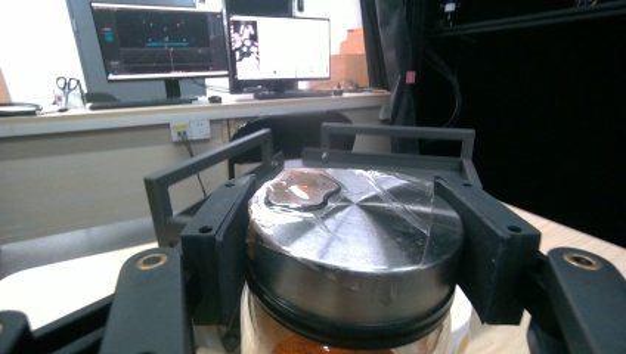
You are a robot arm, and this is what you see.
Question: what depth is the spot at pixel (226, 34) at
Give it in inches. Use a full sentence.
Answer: The spot at pixel (226, 34) is at a depth of 68.4 inches.

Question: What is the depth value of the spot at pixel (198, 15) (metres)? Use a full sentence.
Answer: From where the picture was taken, the spot at pixel (198, 15) is about 1.681 metres away.

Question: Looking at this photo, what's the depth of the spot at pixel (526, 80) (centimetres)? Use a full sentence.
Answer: The depth of the spot at pixel (526, 80) is 134.6 centimetres.

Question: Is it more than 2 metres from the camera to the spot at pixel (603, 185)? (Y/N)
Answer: N

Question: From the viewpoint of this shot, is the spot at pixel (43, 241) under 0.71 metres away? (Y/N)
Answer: N

